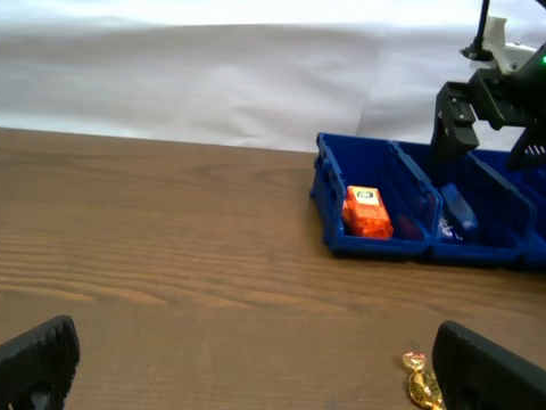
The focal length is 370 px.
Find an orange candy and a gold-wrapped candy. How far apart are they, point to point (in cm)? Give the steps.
Orange candy: pixel (365, 216), depth ≈ 38.7 cm
Gold-wrapped candy: pixel (423, 388), depth ≈ 26.4 cm
Difference in the image plane ≈ 12.1 cm
Depth difference = 38.7 - 26.4 = 12.3 cm
Total distance = sqrt(difference in the image plane^2 + depth difference^2) = sqrt(12.1^2 + 12.3^2) = 17.3 cm
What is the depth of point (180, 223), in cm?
42.4
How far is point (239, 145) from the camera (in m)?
0.620
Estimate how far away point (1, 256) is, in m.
0.350
